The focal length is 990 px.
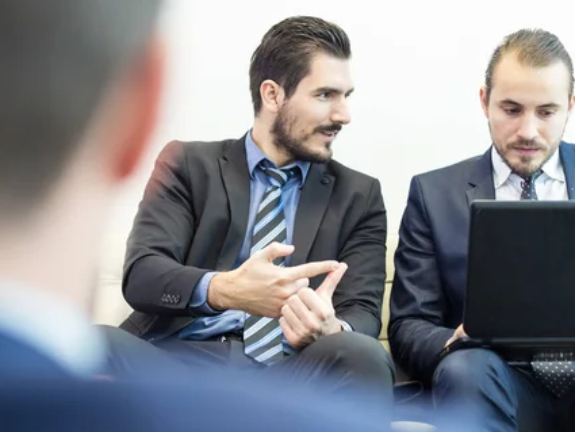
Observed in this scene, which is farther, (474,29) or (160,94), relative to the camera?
(474,29)

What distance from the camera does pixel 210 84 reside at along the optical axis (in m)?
2.78

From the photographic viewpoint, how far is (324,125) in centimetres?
248

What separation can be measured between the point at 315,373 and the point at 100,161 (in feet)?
4.88

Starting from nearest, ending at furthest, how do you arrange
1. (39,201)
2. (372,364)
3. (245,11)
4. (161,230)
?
(39,201) → (372,364) → (161,230) → (245,11)

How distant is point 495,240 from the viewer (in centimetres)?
178

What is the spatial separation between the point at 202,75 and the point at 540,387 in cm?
128

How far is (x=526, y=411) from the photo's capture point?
6.60 feet

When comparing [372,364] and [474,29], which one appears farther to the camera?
[474,29]

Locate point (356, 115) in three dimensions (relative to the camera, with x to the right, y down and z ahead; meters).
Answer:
(0.19, -0.28, 2.80)

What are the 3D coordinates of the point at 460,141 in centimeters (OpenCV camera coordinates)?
(49, -21, 281)

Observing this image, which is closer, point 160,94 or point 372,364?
point 160,94

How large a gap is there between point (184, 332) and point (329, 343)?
494 mm

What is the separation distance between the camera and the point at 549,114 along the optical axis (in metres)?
2.36

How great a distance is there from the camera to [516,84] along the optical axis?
7.72 feet

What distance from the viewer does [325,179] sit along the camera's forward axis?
2.42 metres

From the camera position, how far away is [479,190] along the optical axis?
2366mm

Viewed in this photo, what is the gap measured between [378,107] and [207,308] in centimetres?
98

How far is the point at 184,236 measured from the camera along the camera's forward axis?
7.55 ft

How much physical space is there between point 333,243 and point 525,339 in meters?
0.60

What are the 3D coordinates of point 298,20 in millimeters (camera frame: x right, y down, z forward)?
(28, -503, 2570)

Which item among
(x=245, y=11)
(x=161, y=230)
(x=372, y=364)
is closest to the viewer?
(x=372, y=364)

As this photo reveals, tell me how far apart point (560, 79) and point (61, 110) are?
2.14 meters
